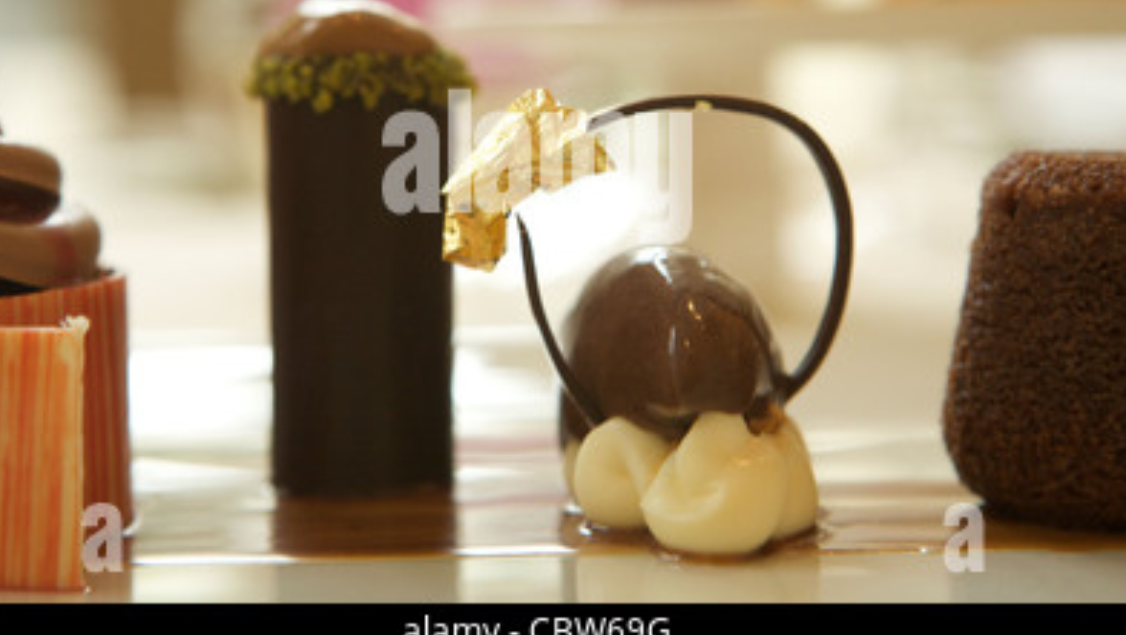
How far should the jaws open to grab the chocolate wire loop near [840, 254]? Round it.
4cm
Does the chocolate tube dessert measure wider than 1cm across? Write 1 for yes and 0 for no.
1
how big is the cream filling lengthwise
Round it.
3cm
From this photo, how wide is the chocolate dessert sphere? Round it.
3cm
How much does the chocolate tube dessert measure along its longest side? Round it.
7cm
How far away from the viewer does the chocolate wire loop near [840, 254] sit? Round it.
32cm
